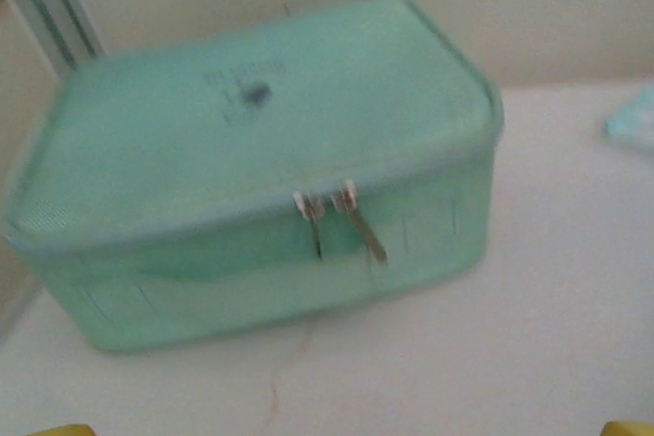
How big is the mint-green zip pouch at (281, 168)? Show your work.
True span ≈ 23.5 cm
Edge pixels: (3, 231), (504, 119)
Span in pixels = √((504 − 3)² + (231 − 119)²) = 513 px
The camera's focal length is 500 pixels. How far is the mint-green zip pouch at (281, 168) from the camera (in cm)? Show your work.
Depth = focal length × true span / span in pixels = 500 × 23.5 / 513 = 22.9 cm
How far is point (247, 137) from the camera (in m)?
0.259
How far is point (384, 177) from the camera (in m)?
0.216
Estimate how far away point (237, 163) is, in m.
0.240
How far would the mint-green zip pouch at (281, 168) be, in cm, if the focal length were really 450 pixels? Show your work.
Depth = focal length × true span / span in pixels = 450 × 23.5 / 513 = 20.6 cm
